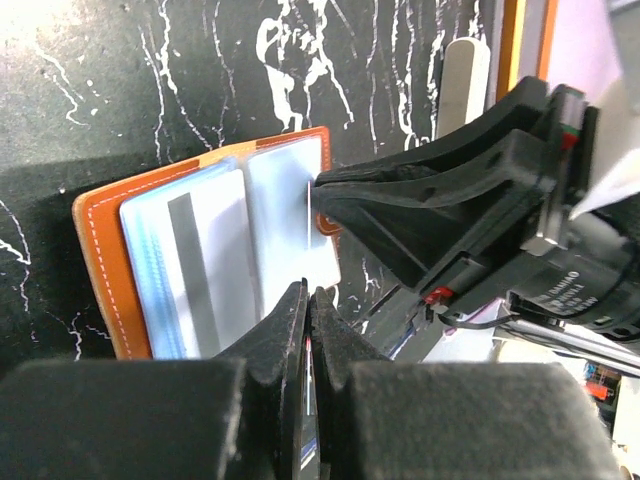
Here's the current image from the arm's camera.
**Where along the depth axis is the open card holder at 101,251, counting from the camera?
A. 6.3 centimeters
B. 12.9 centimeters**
B.

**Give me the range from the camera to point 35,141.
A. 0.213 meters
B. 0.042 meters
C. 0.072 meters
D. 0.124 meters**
D.

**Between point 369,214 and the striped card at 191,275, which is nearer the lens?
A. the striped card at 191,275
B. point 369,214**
A.

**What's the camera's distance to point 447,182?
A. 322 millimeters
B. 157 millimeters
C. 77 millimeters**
B.

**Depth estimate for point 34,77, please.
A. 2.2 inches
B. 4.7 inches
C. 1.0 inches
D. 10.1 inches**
B.

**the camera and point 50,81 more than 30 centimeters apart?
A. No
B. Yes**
A.

